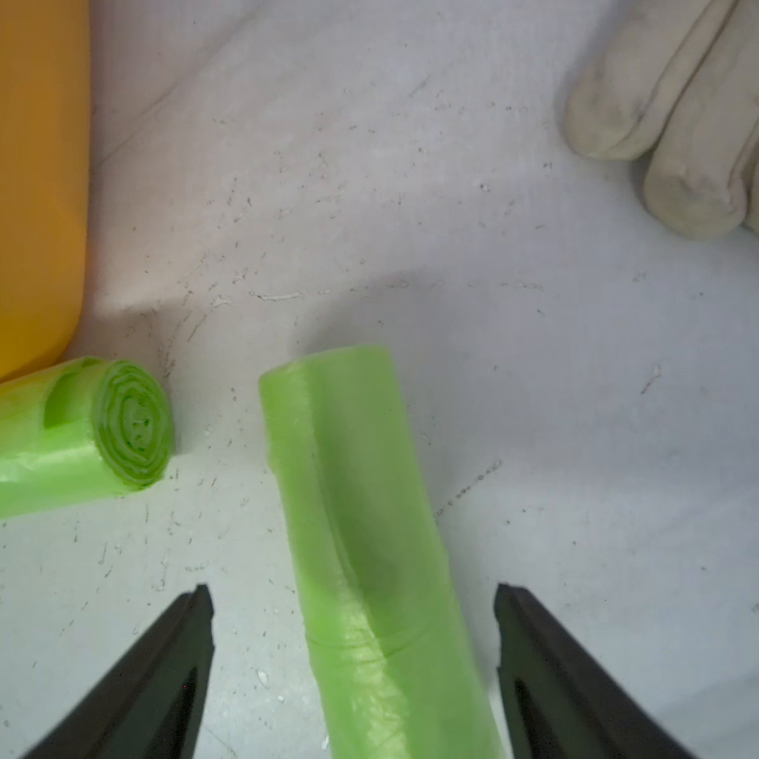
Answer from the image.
**How far ahead of the fingertips is the green roll at x=358, y=499, measured along the gripper's pointing direction?**
4 cm

